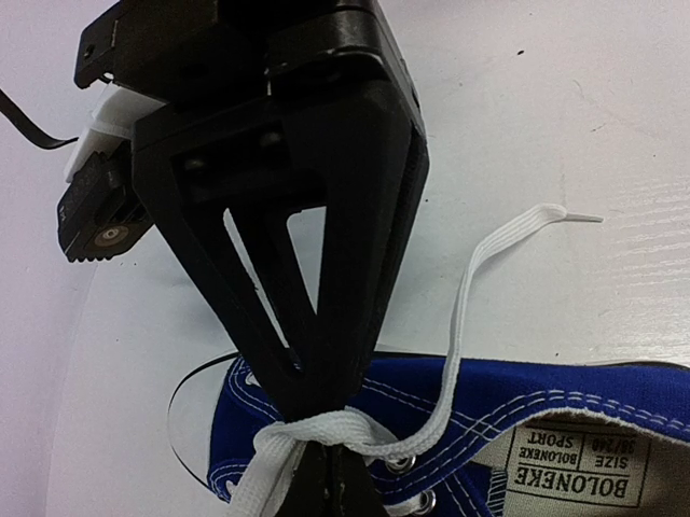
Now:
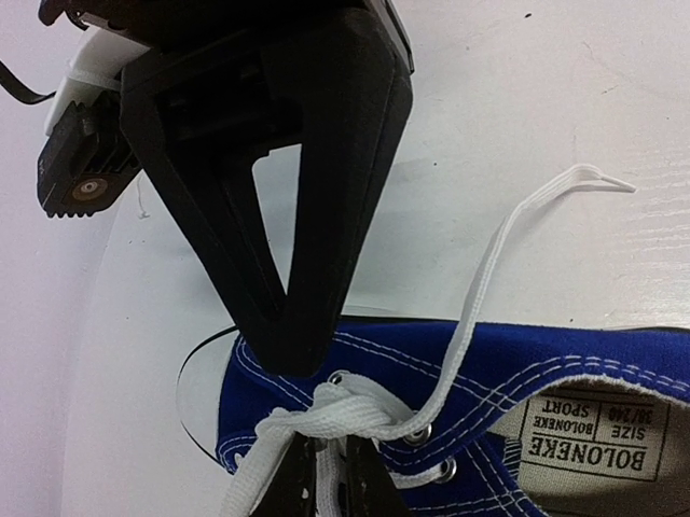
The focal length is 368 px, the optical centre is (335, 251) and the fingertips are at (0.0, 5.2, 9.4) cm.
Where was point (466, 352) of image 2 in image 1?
[453, 387]
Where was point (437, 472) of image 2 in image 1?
[416, 504]
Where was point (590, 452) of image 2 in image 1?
[574, 481]
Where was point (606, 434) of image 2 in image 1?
[589, 464]
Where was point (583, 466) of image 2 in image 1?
[568, 494]
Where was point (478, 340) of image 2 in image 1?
[465, 376]
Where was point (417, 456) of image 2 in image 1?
[399, 484]
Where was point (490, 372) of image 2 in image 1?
[475, 404]
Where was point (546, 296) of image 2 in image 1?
[532, 331]
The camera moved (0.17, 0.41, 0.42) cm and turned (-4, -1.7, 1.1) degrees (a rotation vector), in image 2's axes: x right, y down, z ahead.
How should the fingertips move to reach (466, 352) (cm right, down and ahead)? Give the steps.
Match in image 1: (453, 387)
Lens distortion: too large to triangulate
Estimated depth: about 8.7 cm
Right of the camera: about 3.3 cm
Down from the camera: about 2.6 cm
Offset = (right, down, depth) - fingertips = (3.3, 2.6, 8.7) - (0.0, 5.2, 9.4) = (3.3, -2.6, -0.7) cm
Between the fingers? no
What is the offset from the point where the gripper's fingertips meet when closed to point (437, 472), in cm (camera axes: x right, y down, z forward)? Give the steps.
Match in image 1: (416, 504)
Lens distortion: too large to triangulate
Estimated depth: about 7.6 cm
Right of the camera: about 2.5 cm
Down from the camera: about 5.4 cm
Offset = (right, down, depth) - fingertips = (2.5, 5.4, 7.6) - (0.0, 5.2, 9.4) = (2.5, 0.2, -1.8) cm
Between the fingers? maybe
